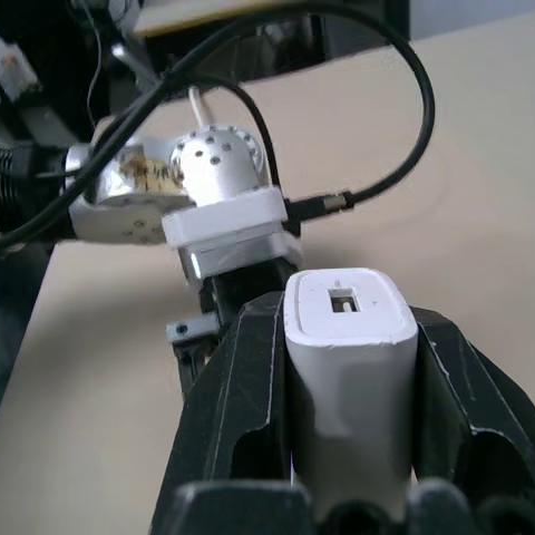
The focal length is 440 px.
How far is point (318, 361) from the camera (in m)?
0.07
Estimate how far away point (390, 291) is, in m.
0.08
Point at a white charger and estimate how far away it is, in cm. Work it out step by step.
Position in the image: (348, 320)
Endpoints: (291, 394), (411, 394)
Apparent size = 411 - 291 = 120 px
True size ≈ 1.9 cm
Distance = focal length · true size / apparent size = 440 · 1.9 / 120 = 7.0 cm
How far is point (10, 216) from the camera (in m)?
0.25
